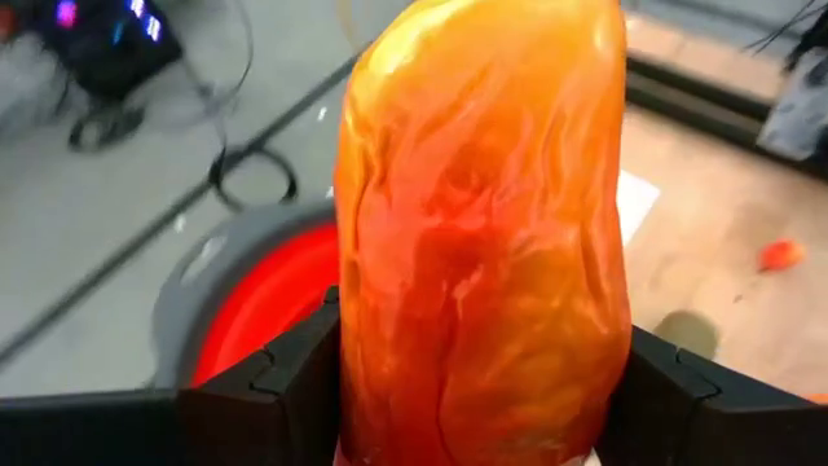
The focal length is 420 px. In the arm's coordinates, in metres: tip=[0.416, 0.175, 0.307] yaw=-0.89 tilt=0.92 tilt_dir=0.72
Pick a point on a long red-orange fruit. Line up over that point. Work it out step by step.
Long red-orange fruit: pixel (485, 233)
Going straight down, the gripper lands at: (456, 310)
Error right in the image ≈ 0.003 m
Error up in the image ≈ -0.008 m (measured in the arm's xy plane; from this camera angle, the point appears above the landing spot)
Image right, in the arm's axes = (cos(yaw), sin(yaw)) = (cos(-0.89), sin(-0.89)) = (0.629, -0.777)
Image up, in the arm's axes = (-sin(yaw), cos(yaw)) = (0.777, 0.629)
Move = error right × image right + error up × image up = 0.003 × (0.629, -0.777) + (-0.008) × (0.777, 0.629) = (-0.004, -0.007) m
Goal = tip + move = (0.416, 0.175) + (-0.004, -0.007) = (0.412, 0.168) m
Length of the move = √((-0.004)² + (-0.007)²) = 0.008 m
Lined up before the move (within 0.02 m)? 0.008 < 0.02, so yes
